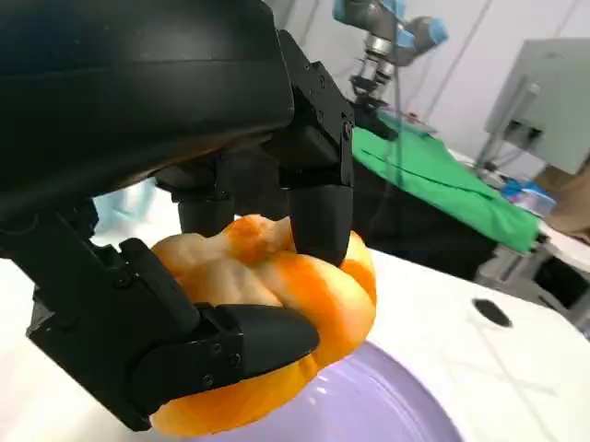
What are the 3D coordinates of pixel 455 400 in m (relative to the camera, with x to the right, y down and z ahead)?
(0.150, 0.172, 0.346)

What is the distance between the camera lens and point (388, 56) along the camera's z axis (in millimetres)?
1086

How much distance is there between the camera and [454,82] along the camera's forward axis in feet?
6.12

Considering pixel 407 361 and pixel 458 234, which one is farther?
pixel 458 234

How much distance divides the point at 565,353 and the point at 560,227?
595 millimetres

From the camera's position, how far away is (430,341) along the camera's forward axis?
41.9 cm

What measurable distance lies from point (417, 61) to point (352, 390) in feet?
6.19

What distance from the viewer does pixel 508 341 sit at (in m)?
0.49

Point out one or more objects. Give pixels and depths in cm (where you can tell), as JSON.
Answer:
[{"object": "green cloth", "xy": [442, 184], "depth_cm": 75.5}, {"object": "bread", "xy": [334, 299]}, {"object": "plate", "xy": [369, 405], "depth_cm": 28.1}]

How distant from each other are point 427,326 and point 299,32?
172.2 cm

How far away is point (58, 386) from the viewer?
0.22 m

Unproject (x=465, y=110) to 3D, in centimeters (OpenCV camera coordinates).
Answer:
(88.0, -59.7, 192.2)

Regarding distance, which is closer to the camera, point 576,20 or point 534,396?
point 534,396

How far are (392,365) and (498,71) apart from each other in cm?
199.4

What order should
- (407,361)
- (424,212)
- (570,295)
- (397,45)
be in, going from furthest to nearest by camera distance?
(570,295)
(397,45)
(424,212)
(407,361)

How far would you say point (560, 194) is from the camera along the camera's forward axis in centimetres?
102.7

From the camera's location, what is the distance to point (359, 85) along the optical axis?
43.62 inches

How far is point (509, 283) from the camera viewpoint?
0.80 meters
